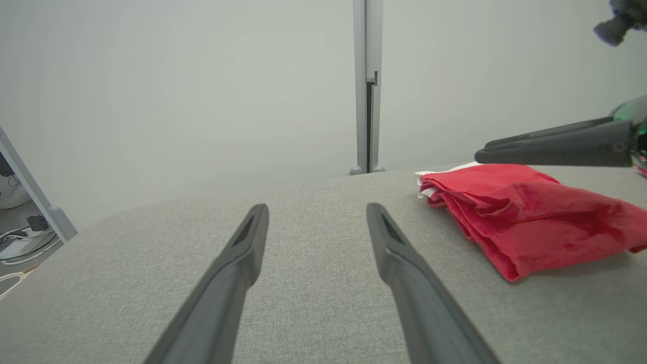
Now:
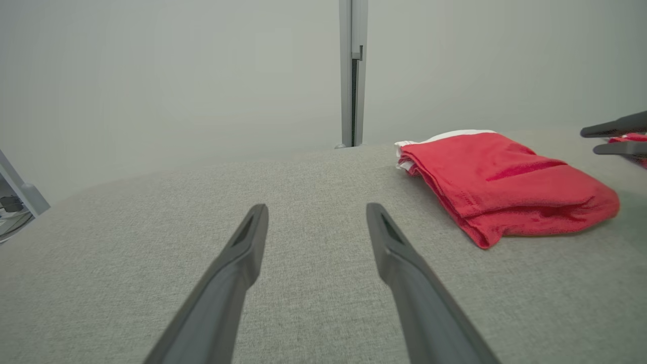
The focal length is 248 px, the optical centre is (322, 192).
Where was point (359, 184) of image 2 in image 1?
hidden
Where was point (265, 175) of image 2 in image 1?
[283, 205]
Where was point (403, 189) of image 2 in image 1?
[425, 224]
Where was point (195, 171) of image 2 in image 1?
[215, 200]
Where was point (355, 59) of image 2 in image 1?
[370, 84]
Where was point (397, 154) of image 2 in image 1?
[418, 183]
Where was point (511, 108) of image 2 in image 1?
[531, 128]
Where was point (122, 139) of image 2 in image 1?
[145, 164]
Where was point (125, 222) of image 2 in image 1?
[147, 254]
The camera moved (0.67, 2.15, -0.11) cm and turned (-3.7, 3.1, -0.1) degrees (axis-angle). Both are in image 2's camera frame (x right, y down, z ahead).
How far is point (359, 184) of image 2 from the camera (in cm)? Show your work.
Match in image 1: hidden, so can't triangulate
Depth ≈ 31.4 cm
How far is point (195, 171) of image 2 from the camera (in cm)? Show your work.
Match in image 1: (215, 200)
Lens distortion: small
Corrected for the turn = (215, 200) rotated by (3.7, -3.1, 0.1) degrees = (199, 184)
Disparity in y = 184 - 171 = 13 px
Pixels from centre = 184 - 192 = -8 px
Depth = (focal length · move down - pixels from centre · move ahead) / disparity = (248 · 2.15 - (-8) · (-0.11)) / 13 = (533.2 - 0.88) / 13 = 532.32 / 13 = 40.9 cm
